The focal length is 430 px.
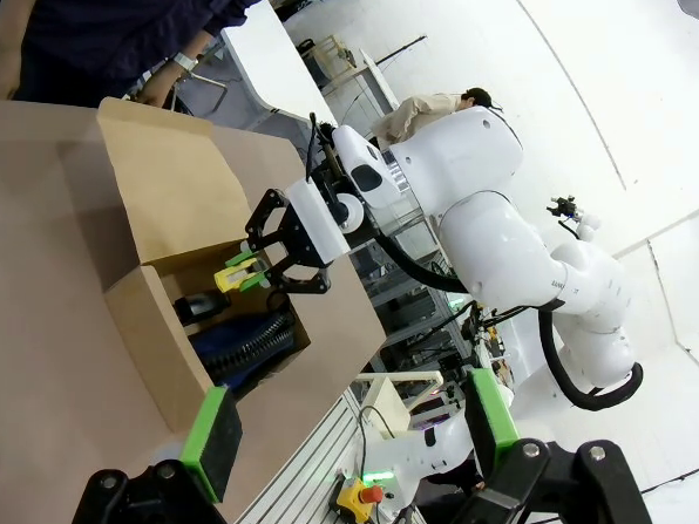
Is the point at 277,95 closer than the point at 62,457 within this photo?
No

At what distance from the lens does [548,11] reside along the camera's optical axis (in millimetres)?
3329

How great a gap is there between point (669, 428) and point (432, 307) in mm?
2182

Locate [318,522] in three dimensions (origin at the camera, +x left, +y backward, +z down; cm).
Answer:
(6.2, -75.6, 53.2)

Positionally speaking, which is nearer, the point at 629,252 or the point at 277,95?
the point at 277,95

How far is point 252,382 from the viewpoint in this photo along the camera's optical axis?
480 millimetres

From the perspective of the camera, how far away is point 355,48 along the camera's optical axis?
4121 millimetres

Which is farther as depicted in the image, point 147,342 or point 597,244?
point 597,244

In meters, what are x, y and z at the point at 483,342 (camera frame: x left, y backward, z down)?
(-0.865, -2.614, 0.519)

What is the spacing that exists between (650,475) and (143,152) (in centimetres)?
326.7

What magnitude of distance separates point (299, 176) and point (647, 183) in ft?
12.386

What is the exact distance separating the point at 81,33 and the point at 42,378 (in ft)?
1.610

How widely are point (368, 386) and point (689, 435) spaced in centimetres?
264.2

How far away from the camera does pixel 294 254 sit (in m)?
0.469

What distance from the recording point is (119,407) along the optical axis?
39.1cm

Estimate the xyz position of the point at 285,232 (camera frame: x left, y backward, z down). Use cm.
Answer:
(7.0, -46.5, -3.2)

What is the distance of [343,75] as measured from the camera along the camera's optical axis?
369.4cm

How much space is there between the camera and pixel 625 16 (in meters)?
3.033

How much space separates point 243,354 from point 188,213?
0.601 ft

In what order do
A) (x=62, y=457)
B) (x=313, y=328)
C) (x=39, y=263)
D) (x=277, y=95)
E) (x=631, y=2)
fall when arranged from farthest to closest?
1. (x=631, y=2)
2. (x=277, y=95)
3. (x=313, y=328)
4. (x=39, y=263)
5. (x=62, y=457)

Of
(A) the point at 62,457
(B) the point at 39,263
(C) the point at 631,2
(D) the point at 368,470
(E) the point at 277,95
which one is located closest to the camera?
(A) the point at 62,457

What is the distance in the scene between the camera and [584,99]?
3412 mm

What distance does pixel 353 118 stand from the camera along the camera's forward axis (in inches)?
155.71
